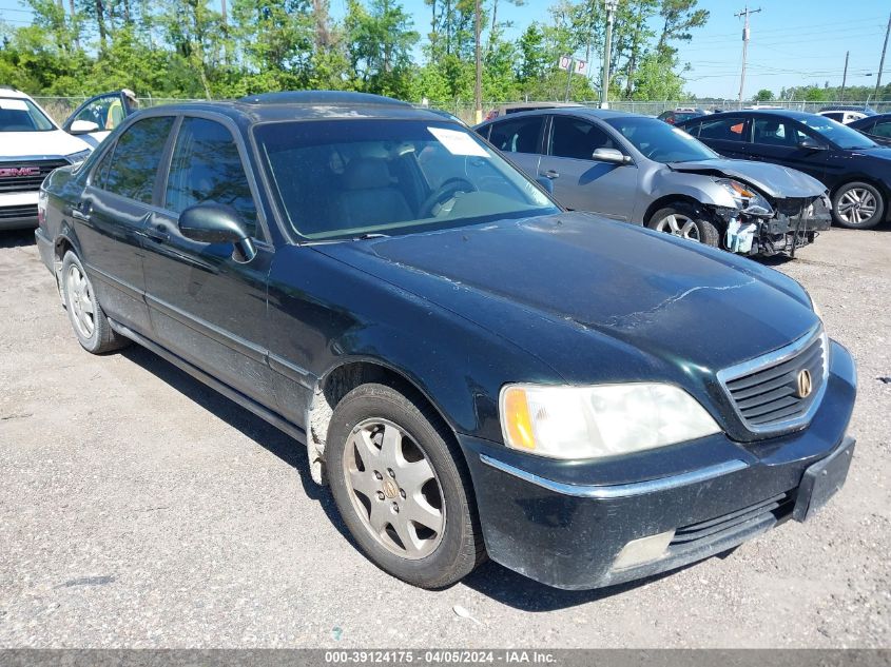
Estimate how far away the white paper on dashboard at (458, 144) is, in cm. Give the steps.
Edge pixels: (427, 128), (488, 156)
Physical size ≈ 36.0 cm
Size in the image = sqrt((488 - 427)^2 + (156 - 128)^2) = 67 px
Focal length ≈ 720 px
Distance from the camera = focal length * physical size / size in the image = 720 * 36.0 / 67 = 386.9 cm
